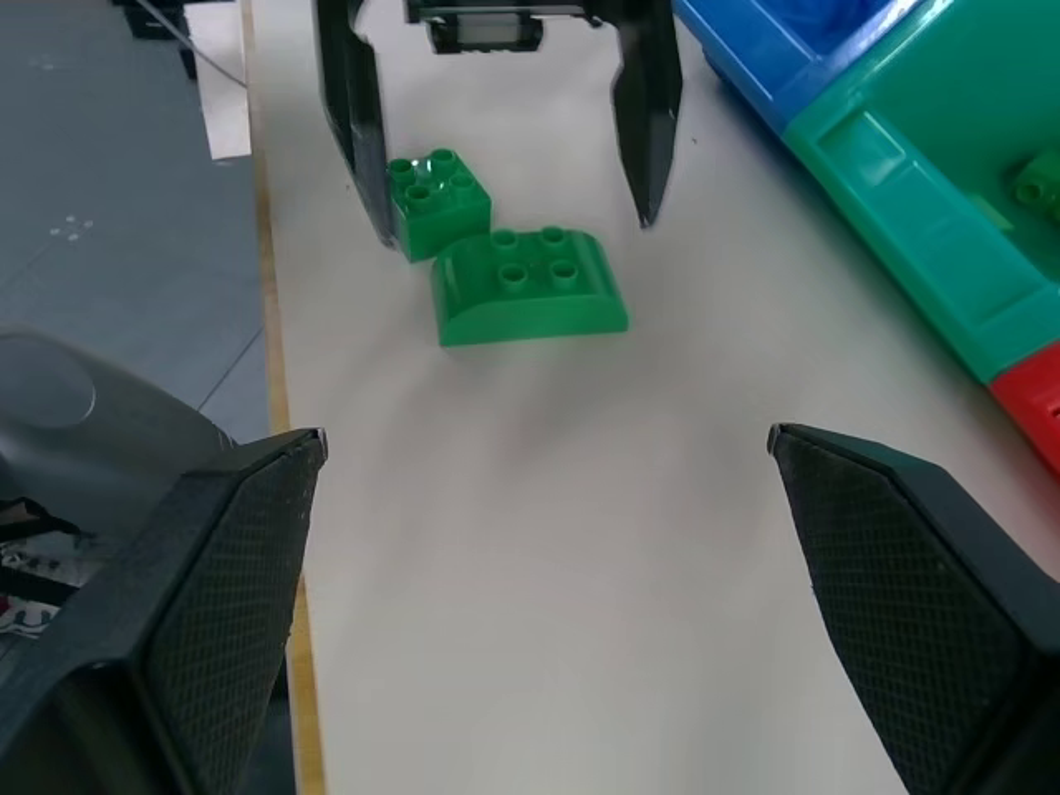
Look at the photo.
Seen by the camera, which item is not farther right, the small green block at x=505, y=285 or the blue block at x=782, y=50?
A) the small green block B) the blue block
A)
If the blue block at x=782, y=50 should be pushed toward the small green block at x=505, y=285, do the fingers go on its left or right side in the camera image?
A) right B) left
A)
